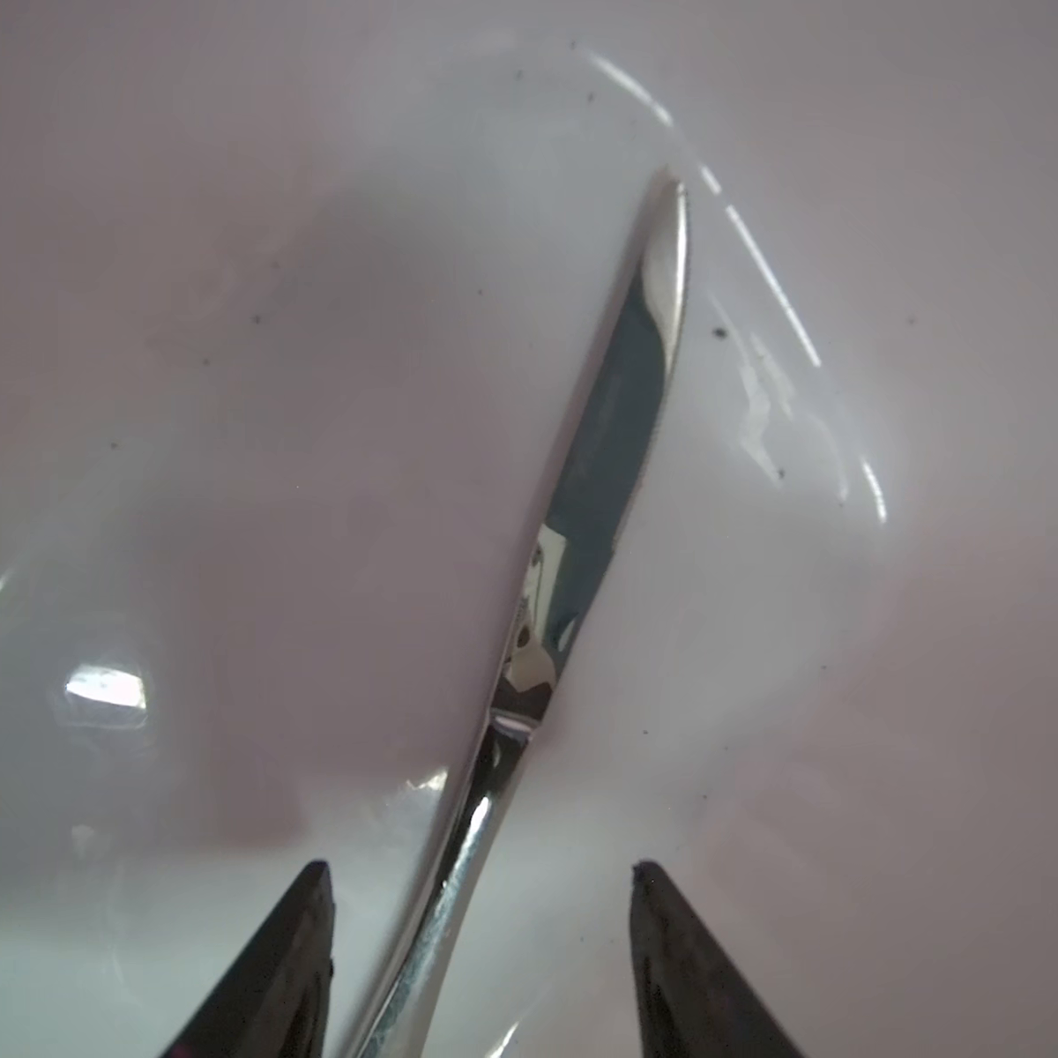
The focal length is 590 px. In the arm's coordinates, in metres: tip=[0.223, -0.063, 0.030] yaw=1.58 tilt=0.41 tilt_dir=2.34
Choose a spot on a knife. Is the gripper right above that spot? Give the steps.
Knife: pixel (612, 438)
Going straight down, the gripper lands at: (443, 812)
Error right in the image ≈ 0.032 m
Error up in the image ≈ 0.067 m
Image right, in the arm's axes = (cos(yaw), sin(yaw)) = (cos(1.58), sin(1.58)) = (-0.009, 1.000)
Image up, in the arm's axes = (-sin(yaw), cos(yaw)) = (-1.000, -0.009)
Move = error right * image right + error up * image up = 0.032 * (-0.009, 1.000) + 0.067 * (-1.000, -0.009) = (-0.067, 0.031) m
Target = tip + move = (0.223, -0.063) + (-0.067, 0.031) = (0.156, -0.032) m
Length of the move = sqrt((-0.067)^2 + 0.031^2) = 0.074 m
Lined up (within 0.02 m)? 0.074 >= 0.02, so no
